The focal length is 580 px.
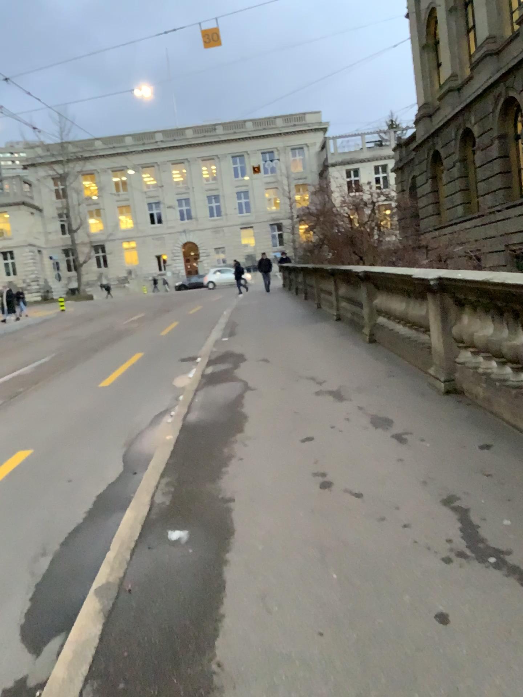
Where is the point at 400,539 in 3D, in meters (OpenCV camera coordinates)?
(0.68, 0.96, 2.82)

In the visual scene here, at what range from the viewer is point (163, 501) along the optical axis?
3.73 meters

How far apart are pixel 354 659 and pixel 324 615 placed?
0.27 m

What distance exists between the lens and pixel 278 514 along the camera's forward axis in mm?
3291

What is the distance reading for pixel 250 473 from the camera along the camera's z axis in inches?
156

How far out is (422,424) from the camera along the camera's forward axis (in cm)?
440

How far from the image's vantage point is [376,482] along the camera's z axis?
3.51m

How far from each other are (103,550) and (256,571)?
1069mm

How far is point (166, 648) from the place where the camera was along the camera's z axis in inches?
90.7

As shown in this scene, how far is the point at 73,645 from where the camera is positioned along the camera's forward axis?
7.92ft

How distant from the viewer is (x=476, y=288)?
4652 mm

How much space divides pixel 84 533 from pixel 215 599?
1.38 meters

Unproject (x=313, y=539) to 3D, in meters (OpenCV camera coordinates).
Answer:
(0.27, 1.01, 2.96)

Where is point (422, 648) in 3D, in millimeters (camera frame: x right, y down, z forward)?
(580, 1101, 2088)

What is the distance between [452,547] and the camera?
2682 mm

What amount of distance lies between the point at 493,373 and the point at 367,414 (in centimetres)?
104
